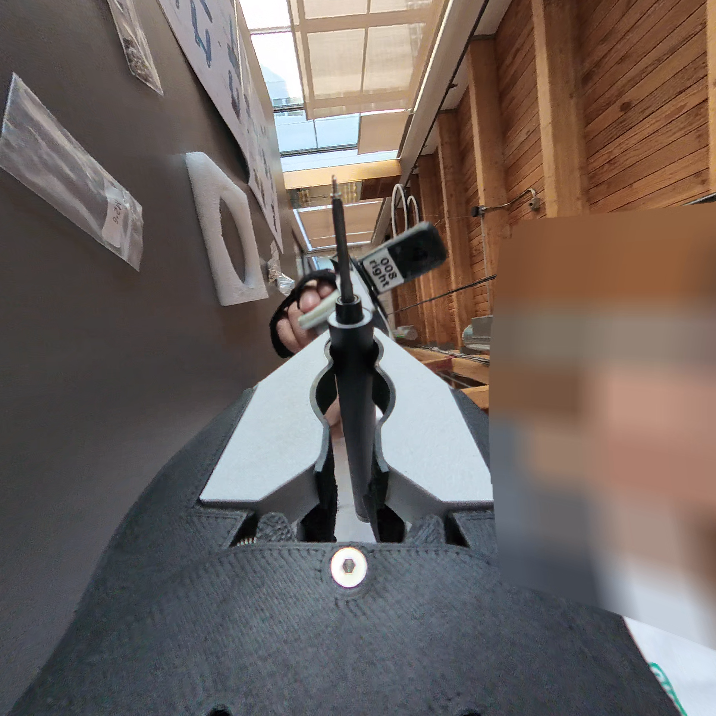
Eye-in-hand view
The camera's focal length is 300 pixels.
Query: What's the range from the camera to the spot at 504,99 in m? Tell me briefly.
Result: Depth: 3.61 m.
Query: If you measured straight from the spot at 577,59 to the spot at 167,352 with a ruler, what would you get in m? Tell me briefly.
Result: Close to 3.95 m.
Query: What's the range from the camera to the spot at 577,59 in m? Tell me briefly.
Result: Maybe 2.53 m.
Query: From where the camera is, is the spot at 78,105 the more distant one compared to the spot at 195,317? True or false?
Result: False.
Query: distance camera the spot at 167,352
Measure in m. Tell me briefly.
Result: 0.17 m or so.
